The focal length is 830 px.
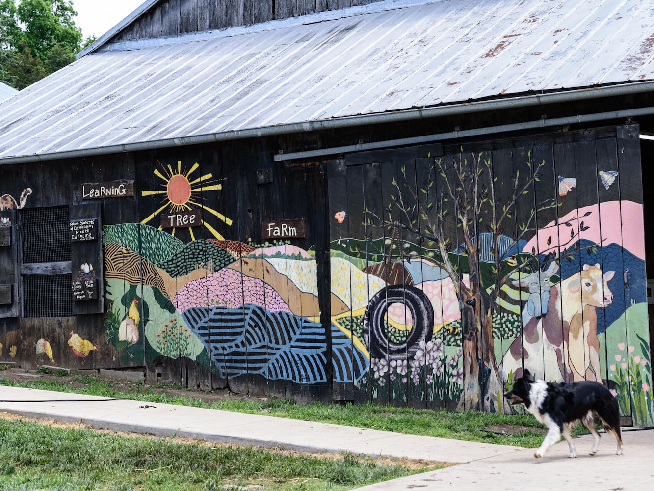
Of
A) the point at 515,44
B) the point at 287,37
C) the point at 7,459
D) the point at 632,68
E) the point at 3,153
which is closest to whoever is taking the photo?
the point at 7,459

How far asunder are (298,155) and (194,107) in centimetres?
245

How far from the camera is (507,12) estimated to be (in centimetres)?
1200

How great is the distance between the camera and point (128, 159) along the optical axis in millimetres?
11864

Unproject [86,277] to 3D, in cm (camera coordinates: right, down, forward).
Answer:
(-354, 47, 1218)

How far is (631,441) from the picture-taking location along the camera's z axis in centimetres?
752

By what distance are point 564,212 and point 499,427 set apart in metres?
2.33

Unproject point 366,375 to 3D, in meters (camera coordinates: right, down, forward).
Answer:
(0.47, 1.55, 9.84)

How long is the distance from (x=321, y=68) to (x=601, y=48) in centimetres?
435

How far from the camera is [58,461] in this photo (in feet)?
22.2

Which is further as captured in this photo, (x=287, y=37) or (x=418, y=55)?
(x=287, y=37)

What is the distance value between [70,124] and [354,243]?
567 cm

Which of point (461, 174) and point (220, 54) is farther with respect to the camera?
point (220, 54)

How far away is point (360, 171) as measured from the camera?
994 centimetres

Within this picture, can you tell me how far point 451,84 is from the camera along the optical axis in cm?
963

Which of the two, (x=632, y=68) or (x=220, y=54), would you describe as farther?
(x=220, y=54)

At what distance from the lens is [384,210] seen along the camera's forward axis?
9.76 m

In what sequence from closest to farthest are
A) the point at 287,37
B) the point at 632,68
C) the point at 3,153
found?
the point at 632,68, the point at 3,153, the point at 287,37

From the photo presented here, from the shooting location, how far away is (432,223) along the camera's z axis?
9.43 metres

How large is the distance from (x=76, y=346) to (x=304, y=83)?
16.9 ft

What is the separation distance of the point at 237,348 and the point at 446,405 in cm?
307

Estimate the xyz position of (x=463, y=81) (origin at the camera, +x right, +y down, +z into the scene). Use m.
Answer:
(1.59, -1.91, 9.60)

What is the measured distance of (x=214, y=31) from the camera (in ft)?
52.4
